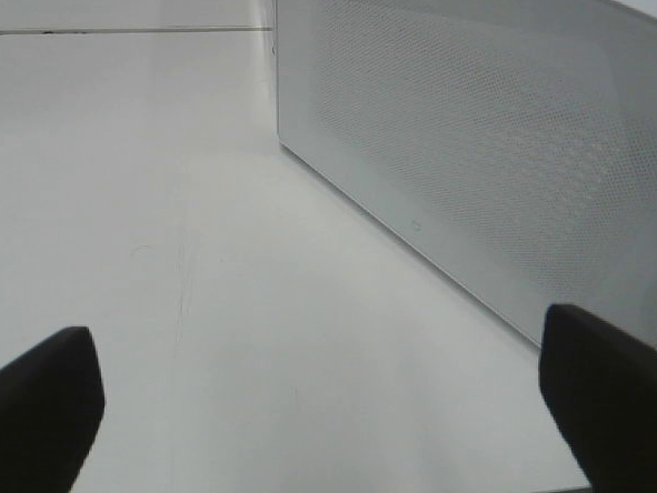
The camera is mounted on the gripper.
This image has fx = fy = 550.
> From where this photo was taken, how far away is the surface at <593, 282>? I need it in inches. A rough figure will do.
~13in
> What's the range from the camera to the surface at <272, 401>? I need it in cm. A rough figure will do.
~38cm
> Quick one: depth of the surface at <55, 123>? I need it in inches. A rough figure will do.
~22in
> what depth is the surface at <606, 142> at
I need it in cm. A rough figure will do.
~28cm
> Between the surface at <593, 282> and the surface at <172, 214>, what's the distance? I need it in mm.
~336mm
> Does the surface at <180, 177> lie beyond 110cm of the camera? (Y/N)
N
